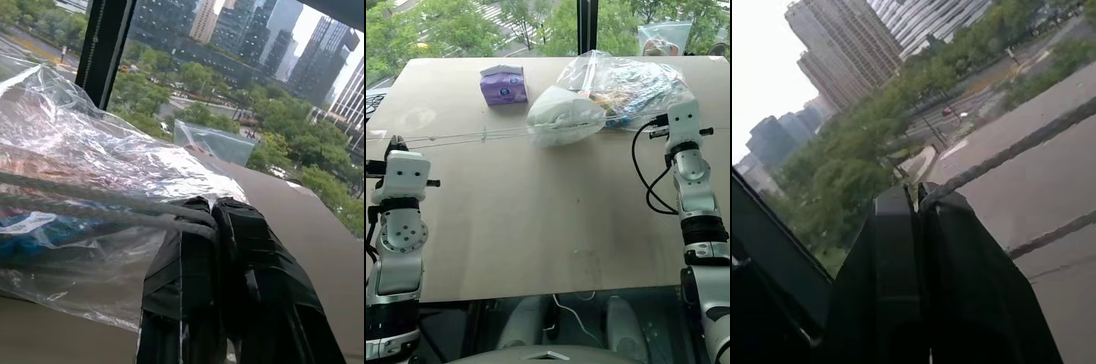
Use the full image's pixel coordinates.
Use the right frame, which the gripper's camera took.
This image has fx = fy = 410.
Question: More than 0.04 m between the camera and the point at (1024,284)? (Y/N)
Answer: Y.

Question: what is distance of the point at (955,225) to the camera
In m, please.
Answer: 0.077

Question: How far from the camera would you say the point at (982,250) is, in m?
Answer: 0.072

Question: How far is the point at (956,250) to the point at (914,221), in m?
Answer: 0.012

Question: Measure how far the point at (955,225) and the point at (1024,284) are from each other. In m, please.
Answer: 0.015

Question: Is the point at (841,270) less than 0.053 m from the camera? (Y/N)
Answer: N.

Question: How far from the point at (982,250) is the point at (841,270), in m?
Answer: 0.025

